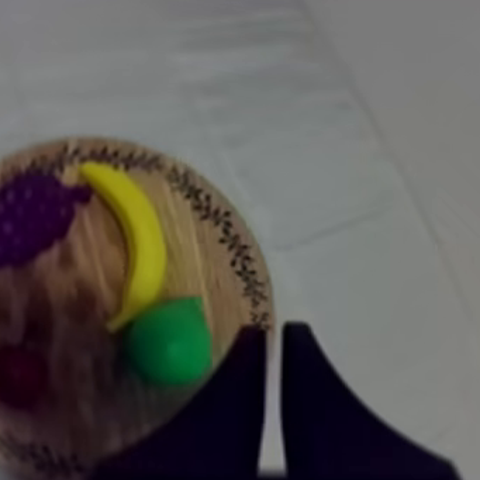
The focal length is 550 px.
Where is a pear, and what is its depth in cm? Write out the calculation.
Location: (169, 342)
Endpoints: (128, 356), (208, 333)
Size in the image = √((208 − 128)² + (356 − 333)²) = 83 px
Real size ≈ 6.3 cm
Depth = focal length × real size ÷ size in the image = 550 × 6.3 ÷ 83 = 41.7 cm
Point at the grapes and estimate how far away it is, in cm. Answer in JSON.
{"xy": [17, 221], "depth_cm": 37.2}
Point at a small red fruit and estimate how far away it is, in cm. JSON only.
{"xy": [17, 375], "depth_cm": 34.4}
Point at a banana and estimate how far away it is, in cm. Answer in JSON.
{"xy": [134, 242], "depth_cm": 42.6}
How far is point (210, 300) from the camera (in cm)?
46.2
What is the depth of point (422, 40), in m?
0.556
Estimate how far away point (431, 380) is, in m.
0.541
